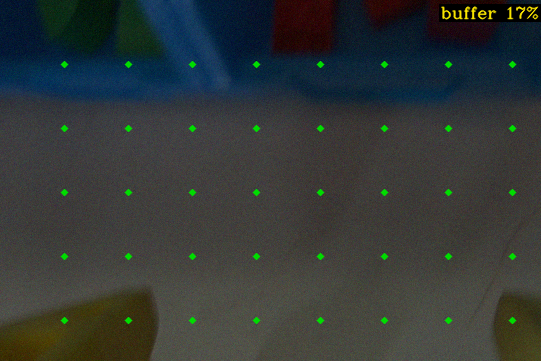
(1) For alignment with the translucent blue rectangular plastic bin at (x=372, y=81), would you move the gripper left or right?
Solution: Right.
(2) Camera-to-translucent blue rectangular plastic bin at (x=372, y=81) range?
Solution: 17.4 cm.
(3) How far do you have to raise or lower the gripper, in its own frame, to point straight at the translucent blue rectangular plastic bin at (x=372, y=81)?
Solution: Up 2.9 cm.
